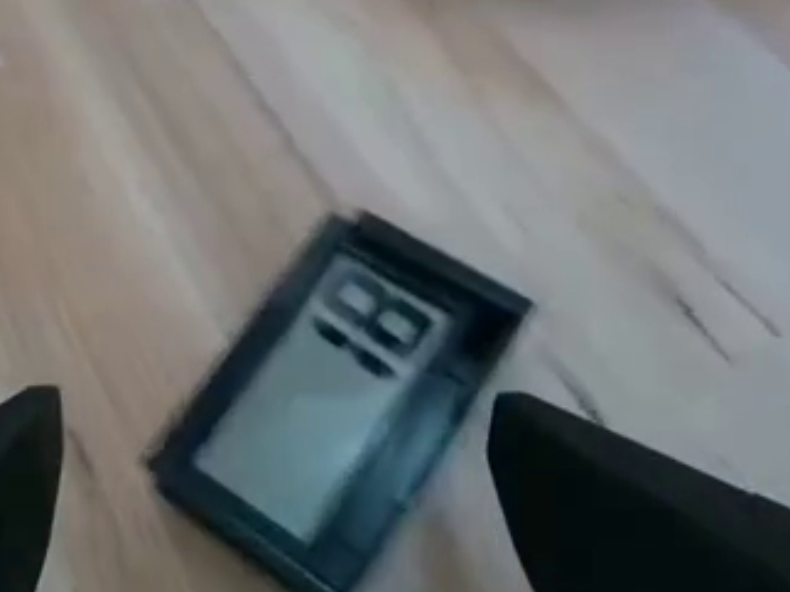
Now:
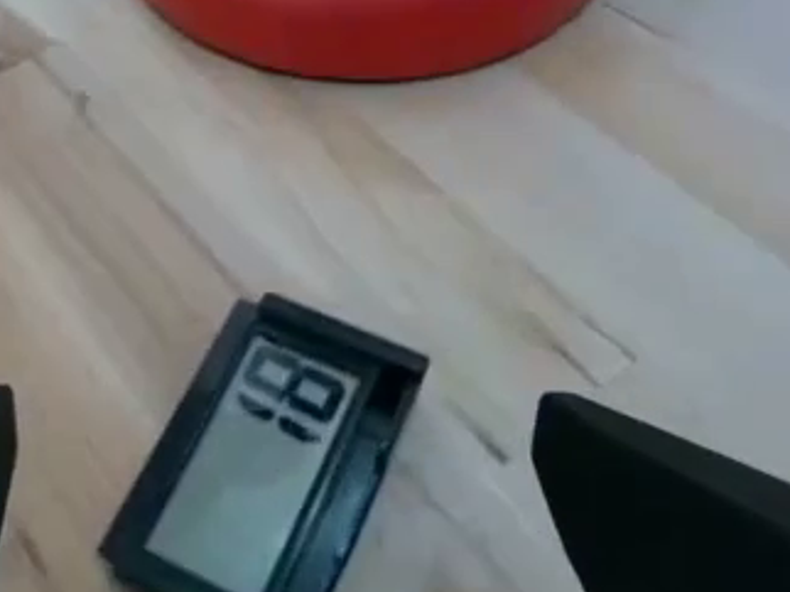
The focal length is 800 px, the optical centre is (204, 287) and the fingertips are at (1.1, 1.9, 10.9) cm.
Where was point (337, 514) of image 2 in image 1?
[402, 457]
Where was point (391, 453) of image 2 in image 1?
[473, 399]
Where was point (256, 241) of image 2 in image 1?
[355, 149]
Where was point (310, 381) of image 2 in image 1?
[395, 312]
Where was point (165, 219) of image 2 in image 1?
[260, 115]
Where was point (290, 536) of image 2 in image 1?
[348, 474]
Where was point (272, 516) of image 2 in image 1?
[331, 450]
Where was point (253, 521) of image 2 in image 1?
[311, 454]
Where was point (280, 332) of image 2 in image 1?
[369, 254]
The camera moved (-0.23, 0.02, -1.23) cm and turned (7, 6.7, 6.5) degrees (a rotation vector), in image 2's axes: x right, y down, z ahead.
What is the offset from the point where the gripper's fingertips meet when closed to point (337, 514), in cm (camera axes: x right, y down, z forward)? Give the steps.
Match in image 1: (402, 457)
Lens distortion: small
With the camera's turn undone = (402, 457) rotated by (-7, -6.7, -6.5) degrees = (333, 538)
Shift in y = 538 - 514 = 24 px
Pixels from centre = 538 - 287 = 251 px
Depth = (focal length * move down - pixels from centre * move ahead) / shift = (800 * 0.02 - 251 * (-1.23)) / 24 = (16 - (-308.73)) / 24 = 324.73 / 24 = 13.5 cm
Right of the camera = (x - centre x) * depth / focal length = (337 - 204) * 13.5 / 800 = 2.2 cm
Down from the camera = (y - centre y) * depth / focal length = (514 - 287) * 13.5 / 800 = 3.8 cm
From the fingertips = (right, down, depth) - fingertips = (2.2, 3.8, 13.5) - (1.1, 1.9, 10.9) = (1.1, 1.9, 2.6) cm
Is that point where the fingertips would close? no
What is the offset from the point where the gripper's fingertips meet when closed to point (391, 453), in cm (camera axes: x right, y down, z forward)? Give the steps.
Match in image 1: (473, 399)
Lens distortion: small
With the camera's turn undone = (473, 399) rotated by (-7, -6.7, -6.5) degrees = (393, 469)
Shift in y = 469 - 453 = 16 px
Pixels from centre = 469 - 287 = 182 px
Depth = (focal length * move down - pixels from centre * move ahead) / shift = (800 * 0.02 - 182 * (-1.23)) / 16 = (16 - (-223.86)) / 16 = 239.86 / 16 = 15.0 cm
Right of the camera = (x - centre x) * depth / focal length = (391 - 204) * 15.0 / 800 = 3.5 cm
Down from the camera = (y - centre y) * depth / focal length = (453 - 287) * 15.0 / 800 = 3.1 cm
From the fingertips = (right, down, depth) - fingertips = (3.5, 3.1, 15.0) - (1.1, 1.9, 10.9) = (2.4, 1.2, 4.1) cm
Is that point where the fingertips would close? no
